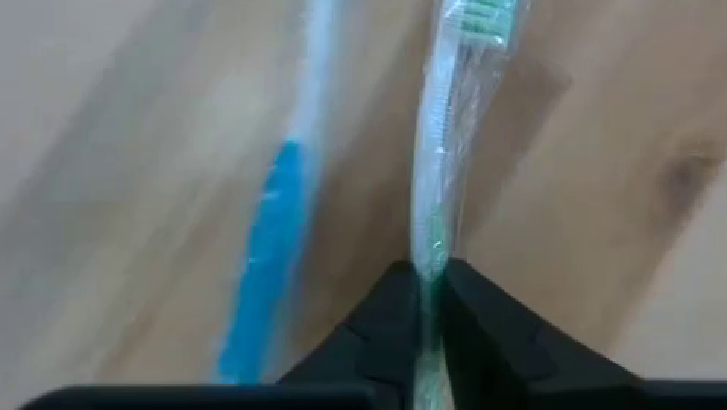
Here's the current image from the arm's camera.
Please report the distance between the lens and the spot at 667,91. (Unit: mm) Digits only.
112

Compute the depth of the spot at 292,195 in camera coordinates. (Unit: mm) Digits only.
107

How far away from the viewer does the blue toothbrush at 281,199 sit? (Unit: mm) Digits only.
107

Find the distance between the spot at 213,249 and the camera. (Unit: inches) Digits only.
4.2

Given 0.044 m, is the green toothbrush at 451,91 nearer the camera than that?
No.

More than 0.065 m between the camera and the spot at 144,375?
Yes.

